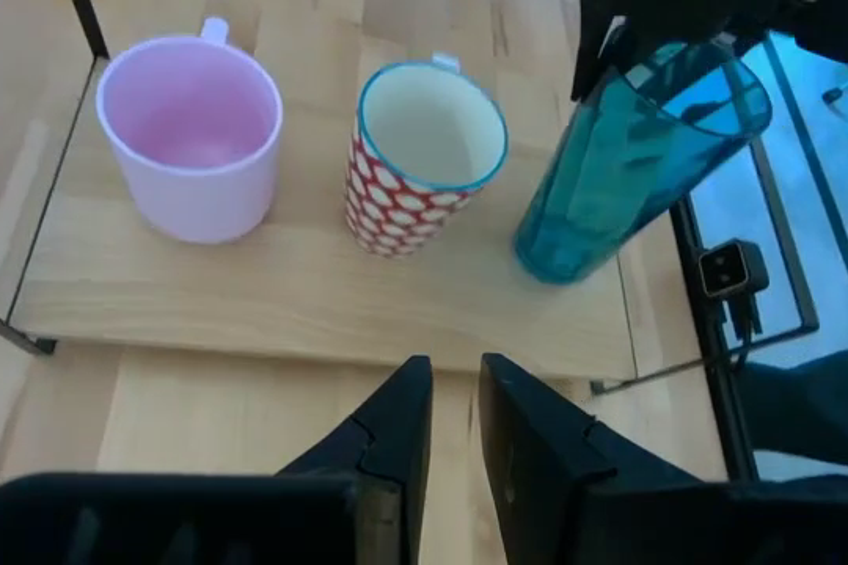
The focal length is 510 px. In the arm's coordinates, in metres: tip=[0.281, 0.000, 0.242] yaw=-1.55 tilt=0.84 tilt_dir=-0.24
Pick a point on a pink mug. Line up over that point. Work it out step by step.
Pink mug: at (192, 140)
Spot straight below the gripper: (320, 480)
Gap right in the picture ≈ -0.104 m
Gap up in the picture ≈ 0.193 m
Picture right, in the arm's axes = (cos(yaw), sin(yaw)) = (cos(-1.55), sin(-1.55)) = (0.021, -1.000)
Picture up, in the arm's axes = (-sin(yaw), cos(yaw)) = (1.000, 0.021)
Move = gap right × picture right + gap up × picture up = -0.104 × (0.021, -1.000) + 0.193 × (1.000, 0.021) = (0.191, 0.108) m
Target = tip + move = (0.281, 0.000) + (0.191, 0.108) = (0.472, 0.108) m
Distance to move = √(0.191² + 0.108²) = 0.219 m
Lined up before moving (within 0.02 m)? 0.219 ≥ 0.02, so no
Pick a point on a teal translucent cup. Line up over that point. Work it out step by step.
Teal translucent cup: at (628, 157)
Spot straight below the gripper: (320, 480)
Gap right in the picture ≈ 0.131 m
Gap up in the picture ≈ 0.148 m
Picture right, in the arm's axes = (cos(yaw), sin(yaw)) = (cos(-1.55), sin(-1.55)) = (0.021, -1.000)
Picture up, in the arm's axes = (-sin(yaw), cos(yaw)) = (1.000, 0.021)
Move = gap right × picture right + gap up × picture up = 0.131 × (0.021, -1.000) + 0.148 × (1.000, 0.021) = (0.151, -0.128) m
Target = tip + move = (0.281, 0.000) + (0.151, -0.128) = (0.432, -0.128) m
Distance to move = √(0.151² + (-0.128)²) = 0.198 m
Lined up before moving (within 0.02 m)? 0.198 ≥ 0.02, so no
